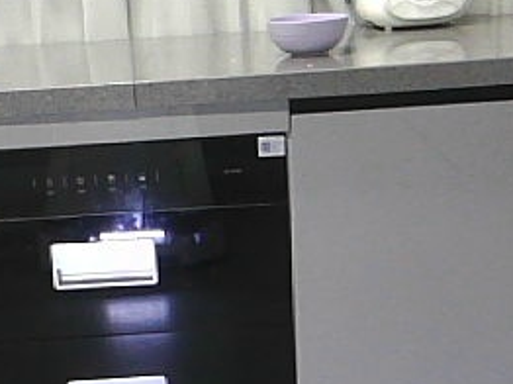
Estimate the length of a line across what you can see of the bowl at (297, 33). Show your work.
Actual size ~ 11.9 cm
Endpoints: (269, 33), (343, 33)
Apparent size = 343 - 269 = 74 px
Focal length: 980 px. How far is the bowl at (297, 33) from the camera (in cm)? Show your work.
Distance from the camera = focal length * actual size / apparent size = 980 * 11.9 / 74 = 157.6 cm
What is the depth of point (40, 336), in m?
1.571
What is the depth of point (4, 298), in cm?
154.9
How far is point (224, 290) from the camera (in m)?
1.508
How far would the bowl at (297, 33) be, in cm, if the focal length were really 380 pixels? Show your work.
Distance from the camera = focal length * actual size / apparent size = 380 * 11.9 / 74 = 61.1 cm
